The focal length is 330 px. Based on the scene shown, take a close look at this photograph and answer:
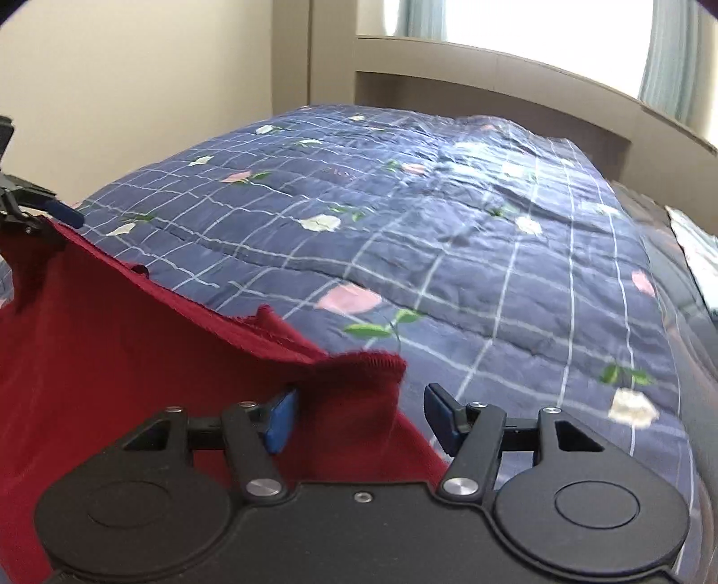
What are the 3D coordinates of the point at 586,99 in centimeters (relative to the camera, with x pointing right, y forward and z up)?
(94.6, 98.4, 89.2)

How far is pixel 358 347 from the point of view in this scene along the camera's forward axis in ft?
0.75

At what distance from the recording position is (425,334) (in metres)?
0.24

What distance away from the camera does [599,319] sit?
0.26 meters

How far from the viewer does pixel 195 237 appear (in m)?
0.35

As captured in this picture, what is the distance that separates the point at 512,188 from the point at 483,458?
0.51 meters

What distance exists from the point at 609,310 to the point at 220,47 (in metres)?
1.83

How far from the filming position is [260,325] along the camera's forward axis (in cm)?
22.4

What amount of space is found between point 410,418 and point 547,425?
0.386ft

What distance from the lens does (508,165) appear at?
1.894 ft

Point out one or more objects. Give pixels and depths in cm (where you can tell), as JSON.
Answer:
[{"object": "quilt", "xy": [449, 252], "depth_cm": 32.6}, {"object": "red garment", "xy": [112, 337]}, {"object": "wooden ledge", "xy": [494, 77], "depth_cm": 113.0}]

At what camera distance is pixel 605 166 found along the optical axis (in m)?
1.18

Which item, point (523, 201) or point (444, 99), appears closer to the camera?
point (523, 201)

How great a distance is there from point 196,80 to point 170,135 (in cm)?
30.0

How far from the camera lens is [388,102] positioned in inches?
67.35

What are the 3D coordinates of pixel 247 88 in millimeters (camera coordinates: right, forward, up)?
(-636, 1453, 1198)

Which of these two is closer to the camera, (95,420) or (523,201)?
(95,420)

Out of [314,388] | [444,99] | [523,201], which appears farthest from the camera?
[444,99]
